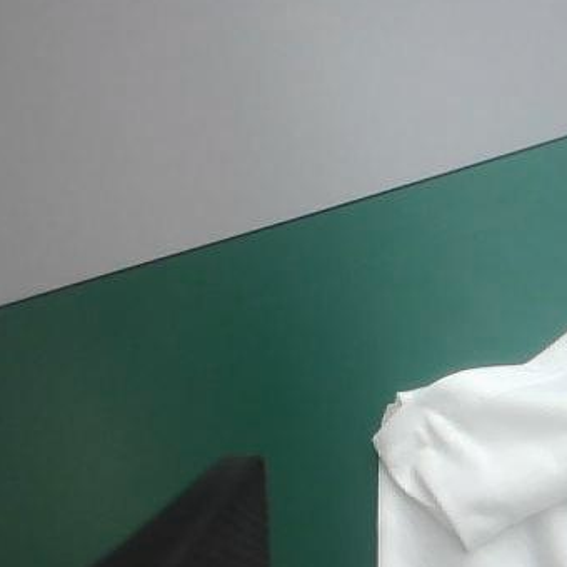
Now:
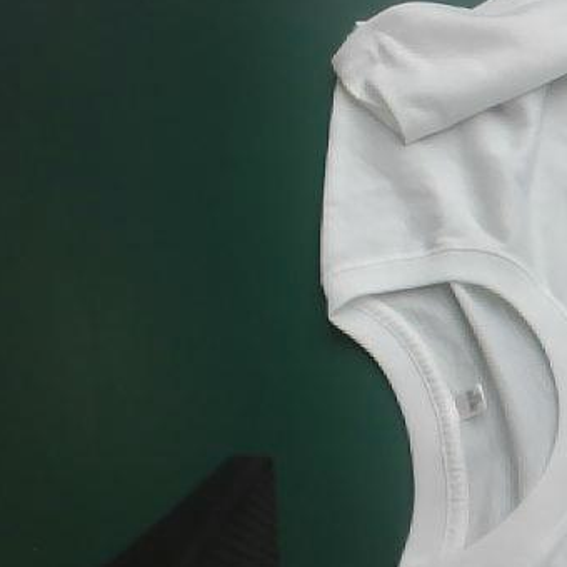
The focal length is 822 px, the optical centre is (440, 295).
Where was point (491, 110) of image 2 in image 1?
[565, 502]
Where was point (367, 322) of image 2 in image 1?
out of view
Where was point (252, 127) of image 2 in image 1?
[287, 530]
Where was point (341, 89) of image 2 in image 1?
[386, 476]
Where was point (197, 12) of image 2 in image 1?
[212, 369]
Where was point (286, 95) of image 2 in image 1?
[322, 482]
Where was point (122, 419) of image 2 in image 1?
out of view
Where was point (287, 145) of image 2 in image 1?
[330, 555]
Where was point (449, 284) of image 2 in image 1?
out of view
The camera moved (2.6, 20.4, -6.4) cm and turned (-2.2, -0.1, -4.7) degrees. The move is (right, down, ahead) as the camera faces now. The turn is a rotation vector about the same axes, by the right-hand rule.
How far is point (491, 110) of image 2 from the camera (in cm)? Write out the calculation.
Same point in image 1: (565, 502)
Lens distortion: small
Corrected for the turn = (565, 502) rotated by (2.2, 0.1, 4.7) degrees = (549, 478)
Parallax in y = 478 - 110 = 368 px
Pixels from centre = 478 - 295 = 183 px
Depth = (focal length · move down - pixels from centre · move ahead) / parallax = (822 · 20.4 - 183 · (-6.4)) / 368 = (16768.8 - (-1171.2)) / 368 = 17940 / 368 = 48.8 cm
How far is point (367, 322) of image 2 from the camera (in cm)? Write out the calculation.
Same point in image 1: out of view, so can't triangulate
Depth by eye ≈ 43.8 cm
